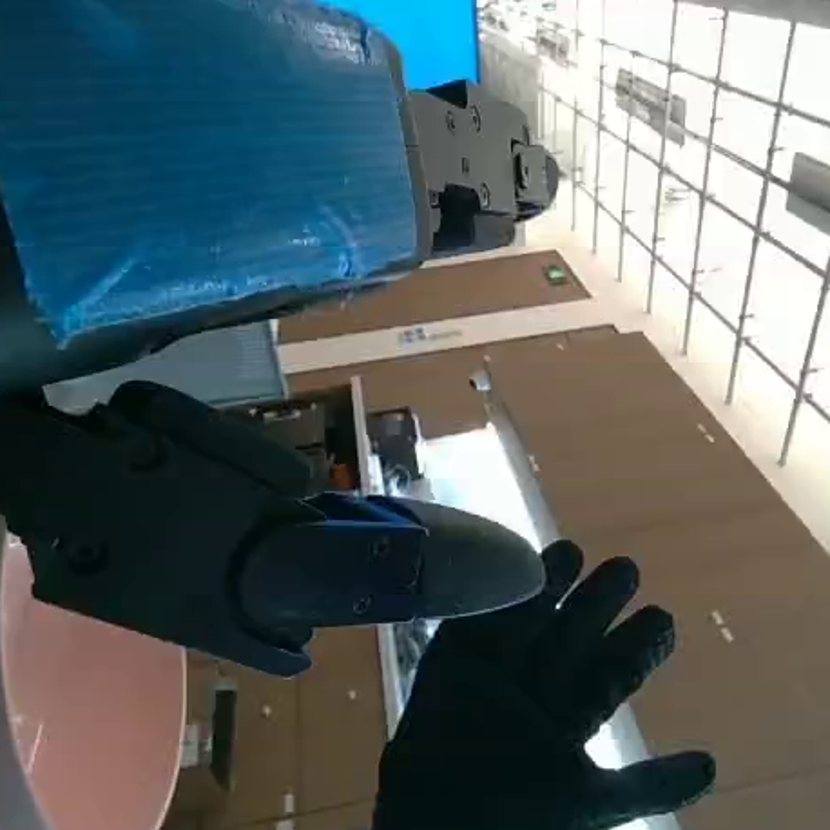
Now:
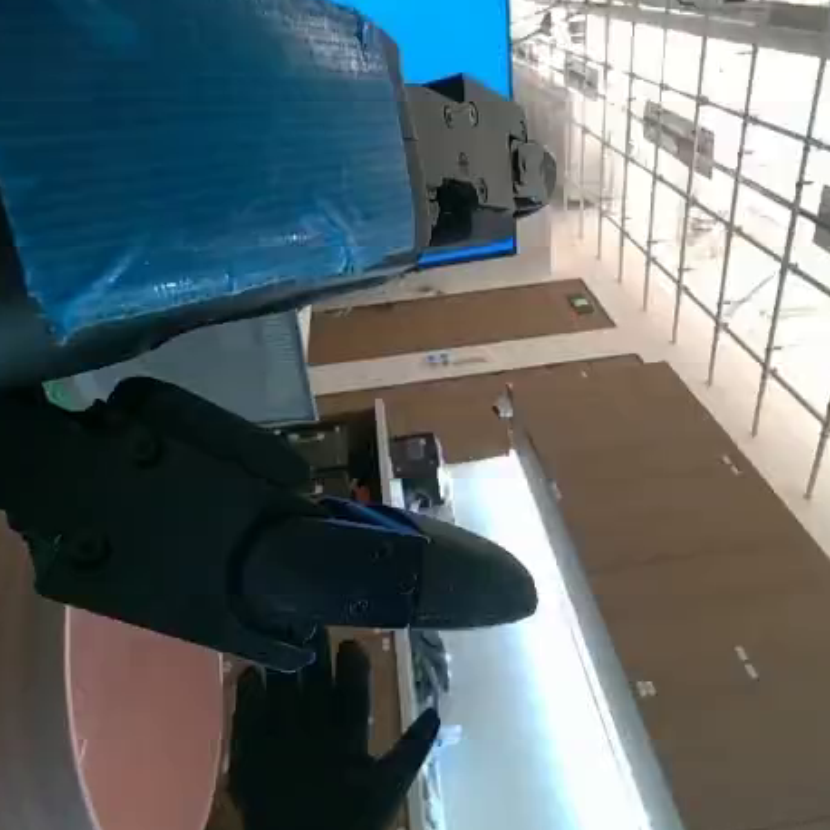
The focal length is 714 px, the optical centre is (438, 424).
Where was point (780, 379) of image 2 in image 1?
[753, 347]
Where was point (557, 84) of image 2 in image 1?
[528, 52]
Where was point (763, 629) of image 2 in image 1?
[739, 594]
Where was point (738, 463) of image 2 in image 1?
[713, 431]
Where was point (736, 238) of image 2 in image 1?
[709, 206]
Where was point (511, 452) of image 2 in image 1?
[489, 425]
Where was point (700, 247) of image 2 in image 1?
[673, 216]
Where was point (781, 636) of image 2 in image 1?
[757, 600]
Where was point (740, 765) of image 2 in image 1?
[717, 726]
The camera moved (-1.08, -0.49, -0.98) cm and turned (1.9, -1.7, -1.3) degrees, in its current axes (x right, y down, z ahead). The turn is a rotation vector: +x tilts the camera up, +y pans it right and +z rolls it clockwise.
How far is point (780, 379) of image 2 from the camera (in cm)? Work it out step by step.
Match in image 1: (753, 347)
Lens distortion: small
With the camera's turn undone = (753, 347) rotated by (-1.9, 1.7, 1.3) degrees = (779, 377)
Shift in y = 377 - 379 = -2 px, too small to triangulate
Estimated depth ≈ 356.8 cm
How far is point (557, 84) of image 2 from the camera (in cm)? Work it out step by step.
Match in image 1: (528, 52)
Lens distortion: small
With the camera's turn undone = (528, 52) rotated by (-1.9, 1.7, 1.3) degrees = (556, 82)
Shift in y = 82 - 84 = -2 px, too small to triangulate
Estimated depth ≈ 506.4 cm
